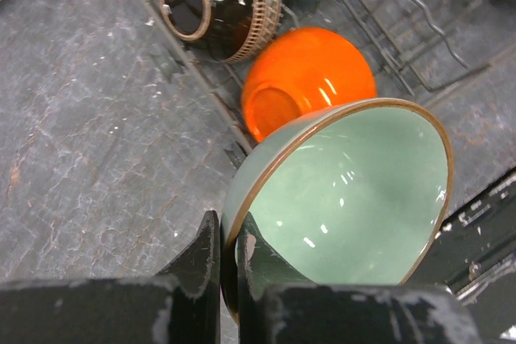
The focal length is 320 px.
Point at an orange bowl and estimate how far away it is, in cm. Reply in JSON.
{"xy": [309, 75], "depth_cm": 23.0}
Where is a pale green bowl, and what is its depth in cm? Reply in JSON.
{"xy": [341, 184], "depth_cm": 17.7}
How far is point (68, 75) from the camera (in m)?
0.350
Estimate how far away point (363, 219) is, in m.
0.179
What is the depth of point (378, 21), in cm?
30.9
